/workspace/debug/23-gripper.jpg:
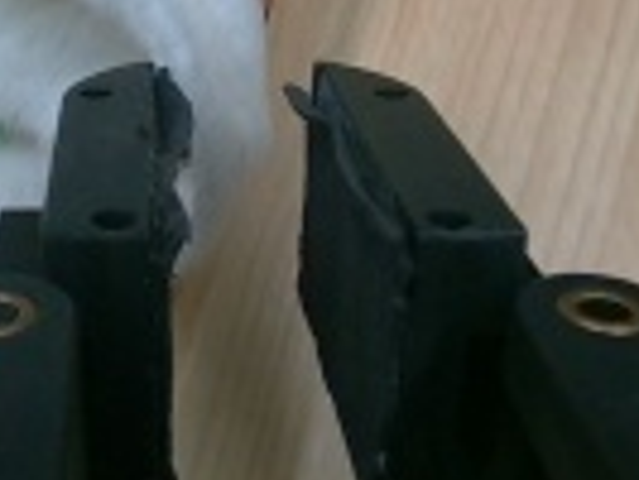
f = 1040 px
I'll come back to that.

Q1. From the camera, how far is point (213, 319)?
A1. The z-distance from the camera to point (213, 319) is 12.4 cm.

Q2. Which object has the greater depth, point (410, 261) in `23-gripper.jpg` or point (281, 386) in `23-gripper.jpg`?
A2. Of point (410, 261) in `23-gripper.jpg` and point (281, 386) in `23-gripper.jpg`, the camera is farther from point (281, 386) in `23-gripper.jpg`.

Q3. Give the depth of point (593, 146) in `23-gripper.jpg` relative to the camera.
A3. The z-distance from the camera to point (593, 146) in `23-gripper.jpg` is 13.7 cm.

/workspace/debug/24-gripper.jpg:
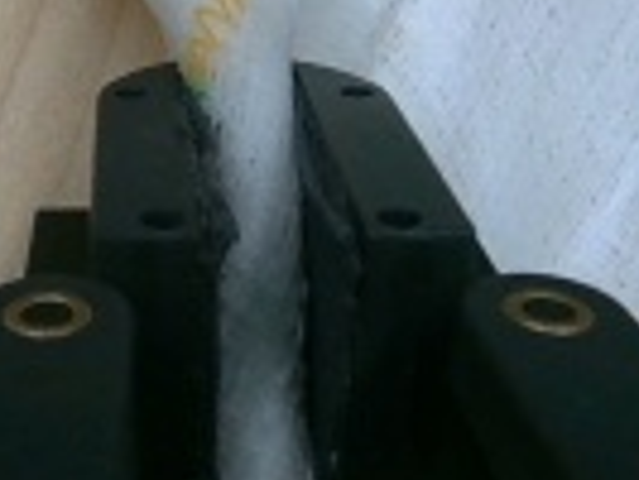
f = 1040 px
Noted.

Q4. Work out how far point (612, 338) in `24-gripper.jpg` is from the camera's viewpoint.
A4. The z-distance from the camera to point (612, 338) in `24-gripper.jpg` is 7.4 cm.

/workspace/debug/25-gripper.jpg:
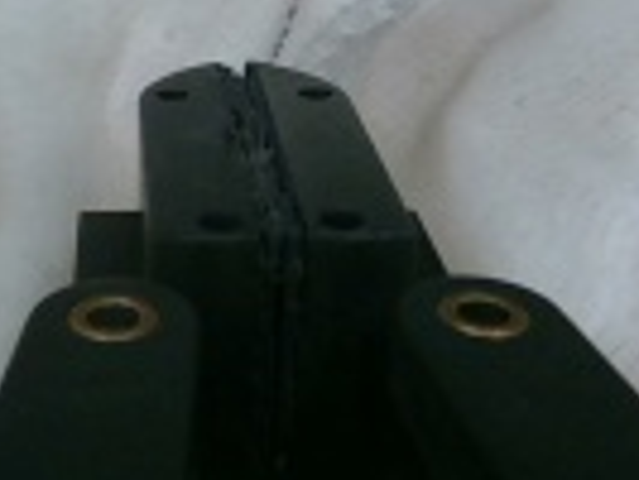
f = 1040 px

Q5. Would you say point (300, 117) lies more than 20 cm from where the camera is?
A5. no

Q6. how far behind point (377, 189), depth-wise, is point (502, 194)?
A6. The depth of point (502, 194) exceeds that of point (377, 189) by 3.6 cm.

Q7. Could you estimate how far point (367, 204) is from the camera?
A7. Seen from the camera, point (367, 204) lies at a depth of 8.6 cm.

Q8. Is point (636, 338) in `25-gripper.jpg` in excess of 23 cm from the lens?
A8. no

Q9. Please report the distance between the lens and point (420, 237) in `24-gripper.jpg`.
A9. From the lens, point (420, 237) in `24-gripper.jpg` is about 8.0 cm away.

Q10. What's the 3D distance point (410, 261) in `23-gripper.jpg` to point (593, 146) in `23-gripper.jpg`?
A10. The real-world distance between point (410, 261) in `23-gripper.jpg` and point (593, 146) in `23-gripper.jpg` is approximately 6.4 cm.

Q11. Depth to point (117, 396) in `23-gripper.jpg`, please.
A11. Looking through the camera, point (117, 396) in `23-gripper.jpg` is about 8.0 cm away.

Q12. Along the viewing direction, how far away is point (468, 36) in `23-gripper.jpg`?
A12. The camera is separated from point (468, 36) in `23-gripper.jpg` by 14.0 cm.

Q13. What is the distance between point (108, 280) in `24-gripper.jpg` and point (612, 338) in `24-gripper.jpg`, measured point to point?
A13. The straight-line distance between point (108, 280) in `24-gripper.jpg` and point (612, 338) in `24-gripper.jpg` is 3.6 cm.

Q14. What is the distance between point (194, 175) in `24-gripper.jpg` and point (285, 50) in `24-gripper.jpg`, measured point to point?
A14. The actual distance between point (194, 175) in `24-gripper.jpg` and point (285, 50) in `24-gripper.jpg` is close to 2.4 cm.

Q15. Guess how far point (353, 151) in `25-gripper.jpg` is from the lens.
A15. The range from the camera to point (353, 151) in `25-gripper.jpg` is 9.4 cm.

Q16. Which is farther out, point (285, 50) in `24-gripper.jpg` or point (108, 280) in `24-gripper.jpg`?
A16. Of point (285, 50) in `24-gripper.jpg` and point (108, 280) in `24-gripper.jpg`, the one with the larger depth is point (285, 50) in `24-gripper.jpg`.

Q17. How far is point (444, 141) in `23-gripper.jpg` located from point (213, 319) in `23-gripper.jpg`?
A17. Straight-line distance, point (444, 141) in `23-gripper.jpg` to point (213, 319) in `23-gripper.jpg`: 4.3 cm.

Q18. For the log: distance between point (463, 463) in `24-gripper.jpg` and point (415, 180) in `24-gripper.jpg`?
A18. Measured in 3D, the distance from point (463, 463) in `24-gripper.jpg` to point (415, 180) in `24-gripper.jpg` is 2.3 cm.

